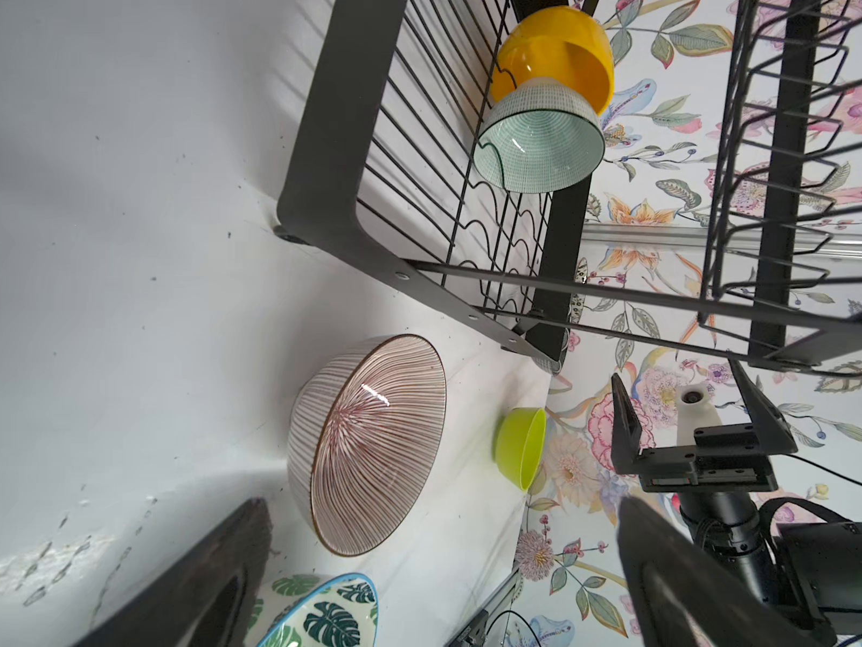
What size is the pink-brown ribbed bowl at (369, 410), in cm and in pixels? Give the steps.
True size ≈ 11.0 cm
Opposite edges: (355, 555), (374, 338)
Size in the image = sqrt((374 - 355)^2 + (555 - 338)^2) = 218 px
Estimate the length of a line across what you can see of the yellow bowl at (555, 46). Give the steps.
True size ≈ 9.4 cm
Opposite edges: (500, 49), (613, 64)
Size in the image = sqrt((613 - 500)^2 + (64 - 49)^2) = 114 px
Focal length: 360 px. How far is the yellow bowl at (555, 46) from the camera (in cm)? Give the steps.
Distance from the camera = focal length * true size / size in the image = 360 * 9.4 / 114 = 29.7 cm
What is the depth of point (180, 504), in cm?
16.9
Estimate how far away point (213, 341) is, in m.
0.170
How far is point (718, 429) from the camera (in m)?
0.351
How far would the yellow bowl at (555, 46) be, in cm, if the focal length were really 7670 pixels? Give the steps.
Distance from the camera = focal length * true size / size in the image = 7670 * 9.4 / 114 = 632.4 cm
